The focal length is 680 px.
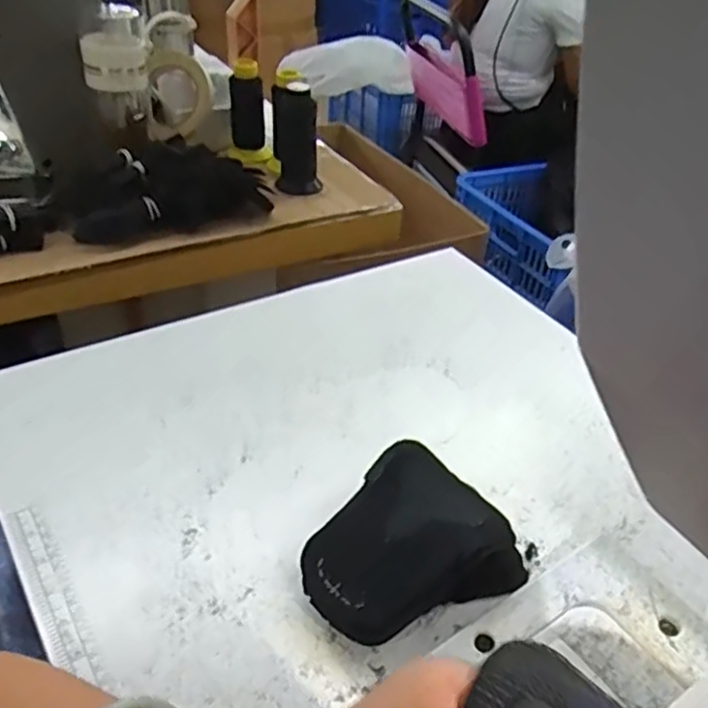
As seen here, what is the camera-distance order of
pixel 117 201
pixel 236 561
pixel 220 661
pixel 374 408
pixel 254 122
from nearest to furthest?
pixel 220 661 → pixel 236 561 → pixel 374 408 → pixel 117 201 → pixel 254 122

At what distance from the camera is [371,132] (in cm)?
182.0

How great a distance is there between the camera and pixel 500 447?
0.55 metres

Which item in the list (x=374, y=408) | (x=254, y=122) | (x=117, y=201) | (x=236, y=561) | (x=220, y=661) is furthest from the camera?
(x=254, y=122)

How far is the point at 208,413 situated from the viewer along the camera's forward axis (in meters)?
0.55

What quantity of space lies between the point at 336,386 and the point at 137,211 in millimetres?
312

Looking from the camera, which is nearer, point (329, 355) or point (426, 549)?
point (426, 549)

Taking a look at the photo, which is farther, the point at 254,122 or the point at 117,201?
the point at 254,122

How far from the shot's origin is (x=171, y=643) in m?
0.41

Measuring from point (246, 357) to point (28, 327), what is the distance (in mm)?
275

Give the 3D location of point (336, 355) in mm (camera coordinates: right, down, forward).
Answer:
(-15, 2, 623)

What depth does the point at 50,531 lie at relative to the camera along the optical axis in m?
0.46

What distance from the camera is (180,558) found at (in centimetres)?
45.1

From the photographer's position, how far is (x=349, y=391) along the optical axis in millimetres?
594

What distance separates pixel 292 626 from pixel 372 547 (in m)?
0.07

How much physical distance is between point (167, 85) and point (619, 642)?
2.766 ft

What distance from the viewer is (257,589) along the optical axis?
436mm

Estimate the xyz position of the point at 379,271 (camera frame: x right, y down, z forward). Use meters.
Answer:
(0.028, -0.089, 0.745)

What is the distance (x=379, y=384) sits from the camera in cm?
60.8

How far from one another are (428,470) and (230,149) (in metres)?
0.64

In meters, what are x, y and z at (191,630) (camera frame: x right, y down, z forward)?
(-0.100, 0.170, 0.414)

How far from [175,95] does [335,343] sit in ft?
1.62

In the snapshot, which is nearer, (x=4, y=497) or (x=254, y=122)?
(x=4, y=497)
